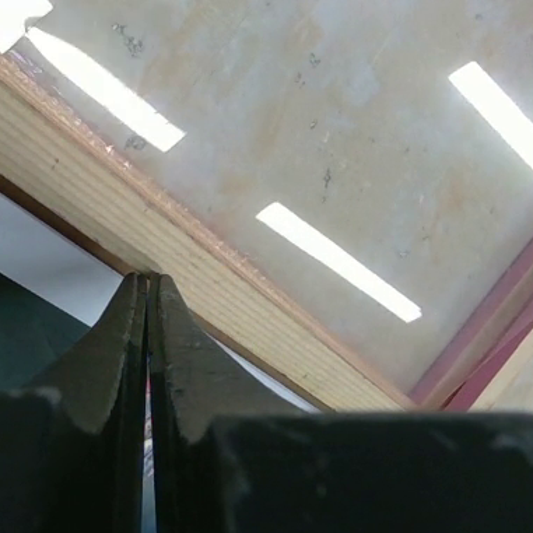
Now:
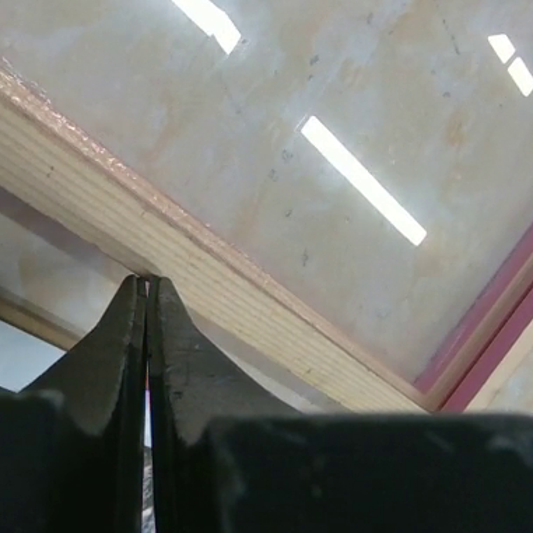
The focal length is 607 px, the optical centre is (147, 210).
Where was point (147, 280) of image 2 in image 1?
on the gripper
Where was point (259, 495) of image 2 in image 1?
on the gripper
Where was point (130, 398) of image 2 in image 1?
on the gripper
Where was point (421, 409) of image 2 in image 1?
on the gripper
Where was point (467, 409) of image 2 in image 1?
on the gripper
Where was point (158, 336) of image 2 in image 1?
on the gripper
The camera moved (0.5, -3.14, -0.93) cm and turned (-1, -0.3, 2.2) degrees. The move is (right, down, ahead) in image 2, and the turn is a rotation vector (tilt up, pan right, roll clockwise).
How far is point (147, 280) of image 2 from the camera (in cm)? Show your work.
Same point in image 1: it moves with the camera, so can't triangulate
Depth ≈ 14.2 cm
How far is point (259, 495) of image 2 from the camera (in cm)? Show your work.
Same point in image 1: it moves with the camera, so can't triangulate
Depth ≈ 3.1 cm
